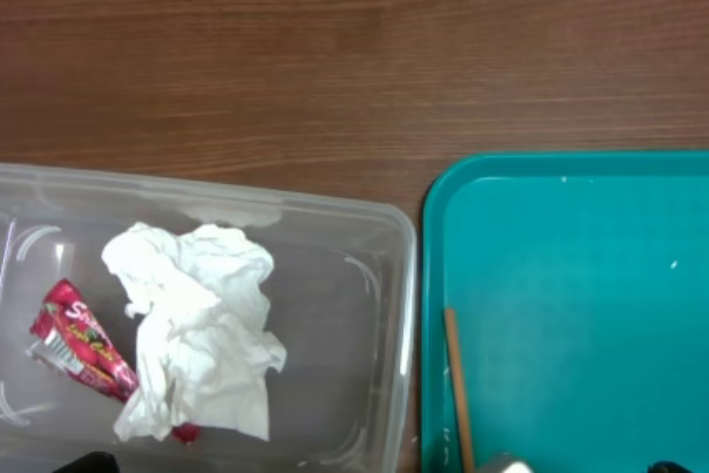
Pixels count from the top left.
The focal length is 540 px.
Q: Left or right: which way does the red wrapper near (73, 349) travel to reach the tissue in this shot?
1: left 2: right
A: 2
Q: Going from the red wrapper near (73, 349) to the teal tray near (650, 276), what are the camera-frame left/right, up/down and forward/back distances?
1: left by 39 cm, up by 5 cm, forward by 3 cm 2: left by 39 cm, down by 5 cm, forward by 3 cm 3: right by 39 cm, down by 5 cm, forward by 3 cm 4: right by 39 cm, up by 5 cm, forward by 3 cm
A: 4
Q: With respect to the picture, does the red wrapper head down or up to reach the tissue?
1: up 2: down
A: 1
